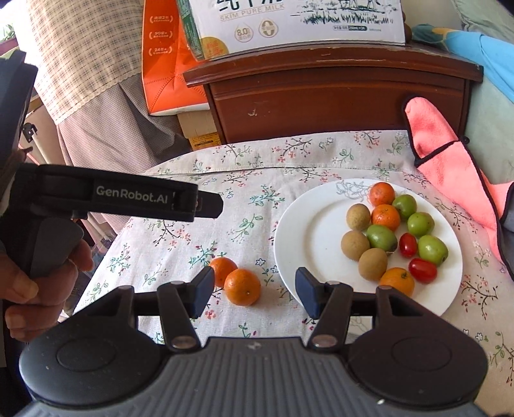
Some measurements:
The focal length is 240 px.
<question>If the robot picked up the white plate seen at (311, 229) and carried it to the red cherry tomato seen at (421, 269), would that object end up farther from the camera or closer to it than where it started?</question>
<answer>closer</answer>
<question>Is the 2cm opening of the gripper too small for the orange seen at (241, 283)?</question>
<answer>yes</answer>
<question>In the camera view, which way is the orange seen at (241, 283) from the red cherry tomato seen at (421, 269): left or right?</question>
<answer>left</answer>
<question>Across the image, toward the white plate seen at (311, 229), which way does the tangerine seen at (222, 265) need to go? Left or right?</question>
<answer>right</answer>
